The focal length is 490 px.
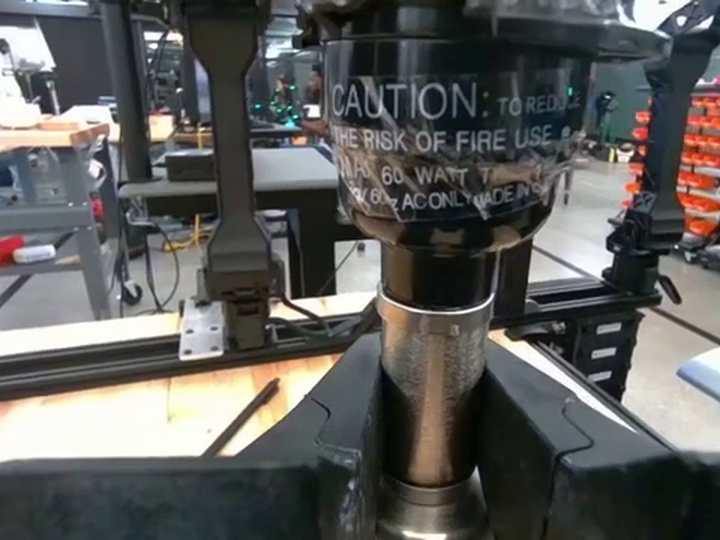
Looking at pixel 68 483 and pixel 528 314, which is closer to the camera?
pixel 68 483

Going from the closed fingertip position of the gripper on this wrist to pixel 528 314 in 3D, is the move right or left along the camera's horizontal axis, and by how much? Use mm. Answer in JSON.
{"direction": "right", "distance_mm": 205}

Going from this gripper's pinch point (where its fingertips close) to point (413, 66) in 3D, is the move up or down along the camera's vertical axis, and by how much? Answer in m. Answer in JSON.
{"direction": "up", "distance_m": 0.048}

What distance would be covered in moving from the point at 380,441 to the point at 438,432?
0.011m

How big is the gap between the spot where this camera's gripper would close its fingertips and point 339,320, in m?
0.487

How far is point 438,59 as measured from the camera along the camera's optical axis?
64 millimetres

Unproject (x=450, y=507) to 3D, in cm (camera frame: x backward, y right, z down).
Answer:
(-8.7, 1.7, 4.3)

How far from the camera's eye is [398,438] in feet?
0.289

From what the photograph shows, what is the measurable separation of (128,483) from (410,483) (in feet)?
0.209

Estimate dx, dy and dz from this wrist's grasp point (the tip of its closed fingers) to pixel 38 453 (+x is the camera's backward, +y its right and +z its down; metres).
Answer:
(-0.314, -0.289, 0.136)

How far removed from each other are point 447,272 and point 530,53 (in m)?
0.034

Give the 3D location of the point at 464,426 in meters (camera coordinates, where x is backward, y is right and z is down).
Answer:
(-0.086, 0.019, 0.028)

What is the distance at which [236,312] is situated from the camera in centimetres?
52.7

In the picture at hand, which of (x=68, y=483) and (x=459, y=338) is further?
(x=459, y=338)

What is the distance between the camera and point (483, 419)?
8.9 centimetres

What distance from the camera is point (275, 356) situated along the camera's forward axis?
539mm

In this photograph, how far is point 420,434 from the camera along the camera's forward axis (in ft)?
0.281

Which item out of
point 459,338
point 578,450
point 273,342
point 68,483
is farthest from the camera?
point 273,342

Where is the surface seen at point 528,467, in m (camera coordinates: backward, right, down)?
(-0.070, 0.025, 0.029)

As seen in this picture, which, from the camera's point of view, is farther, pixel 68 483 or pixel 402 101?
pixel 402 101

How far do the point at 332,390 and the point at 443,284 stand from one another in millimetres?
25

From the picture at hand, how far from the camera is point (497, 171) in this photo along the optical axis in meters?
0.069

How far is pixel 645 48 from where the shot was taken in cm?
7.0

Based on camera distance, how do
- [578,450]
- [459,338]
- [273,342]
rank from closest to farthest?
[578,450], [459,338], [273,342]

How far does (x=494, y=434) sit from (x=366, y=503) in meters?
0.026

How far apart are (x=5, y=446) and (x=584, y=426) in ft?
1.681

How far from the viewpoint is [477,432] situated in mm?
92
